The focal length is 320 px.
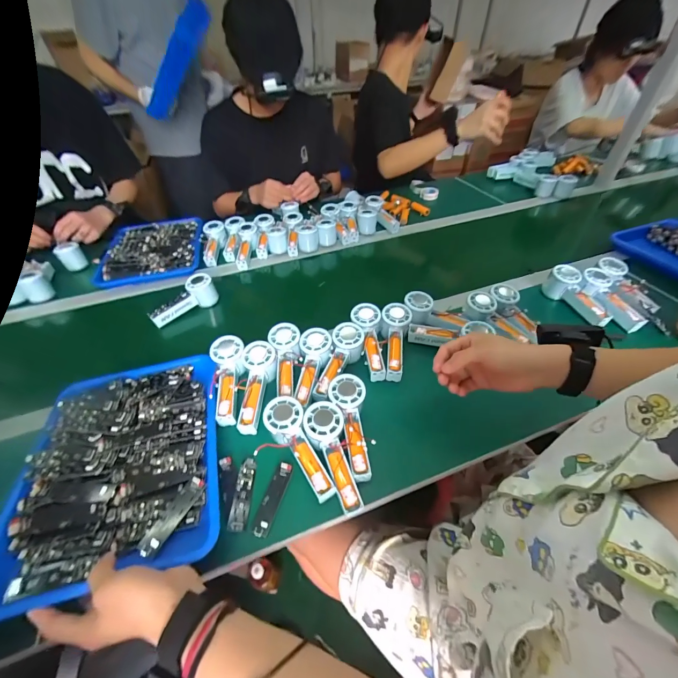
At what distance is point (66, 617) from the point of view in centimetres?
31.7

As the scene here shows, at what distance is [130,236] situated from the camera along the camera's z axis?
3.020ft

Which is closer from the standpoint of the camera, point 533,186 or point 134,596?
point 134,596

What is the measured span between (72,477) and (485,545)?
536 mm

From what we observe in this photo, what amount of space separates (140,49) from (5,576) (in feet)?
4.429

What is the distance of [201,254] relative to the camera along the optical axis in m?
0.822

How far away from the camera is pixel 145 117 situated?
1.132 m

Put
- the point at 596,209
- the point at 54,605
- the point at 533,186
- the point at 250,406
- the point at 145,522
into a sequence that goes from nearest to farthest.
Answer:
1. the point at 54,605
2. the point at 145,522
3. the point at 250,406
4. the point at 533,186
5. the point at 596,209

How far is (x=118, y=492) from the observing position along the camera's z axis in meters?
0.409

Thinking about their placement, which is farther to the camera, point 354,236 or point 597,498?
point 354,236

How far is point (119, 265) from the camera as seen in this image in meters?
0.785

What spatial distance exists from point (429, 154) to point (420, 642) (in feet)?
3.784

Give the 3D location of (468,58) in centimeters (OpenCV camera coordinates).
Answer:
(72.2, -156.2, 175.6)

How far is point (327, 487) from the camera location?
1.356 feet

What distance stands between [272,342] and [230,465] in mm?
207

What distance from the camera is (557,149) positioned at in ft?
4.522

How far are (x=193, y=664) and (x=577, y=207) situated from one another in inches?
68.68

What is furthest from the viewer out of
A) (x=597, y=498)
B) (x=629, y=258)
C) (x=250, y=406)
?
(x=629, y=258)

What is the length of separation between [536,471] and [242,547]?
0.365 m

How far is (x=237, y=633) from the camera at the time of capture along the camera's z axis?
11.61 inches

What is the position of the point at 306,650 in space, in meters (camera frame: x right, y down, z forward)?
(-0.030, 0.291, 0.295)

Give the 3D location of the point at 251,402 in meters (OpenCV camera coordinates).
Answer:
(-0.139, 0.101, 0.501)

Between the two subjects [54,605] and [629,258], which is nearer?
[54,605]
